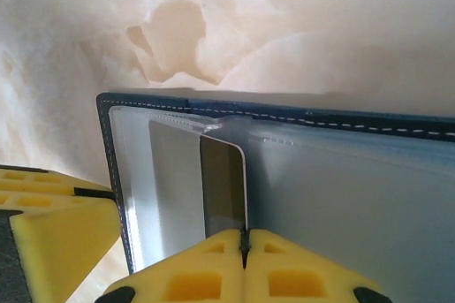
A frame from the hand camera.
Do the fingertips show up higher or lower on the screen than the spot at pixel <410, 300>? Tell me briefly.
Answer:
The fingertips are higher in the frame.
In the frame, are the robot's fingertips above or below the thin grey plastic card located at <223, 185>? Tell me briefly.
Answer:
The robot's fingertips appear below the thin grey plastic card located at <223, 185> in the frame.
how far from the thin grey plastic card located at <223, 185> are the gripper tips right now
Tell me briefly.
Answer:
Looks like 0.023 m.
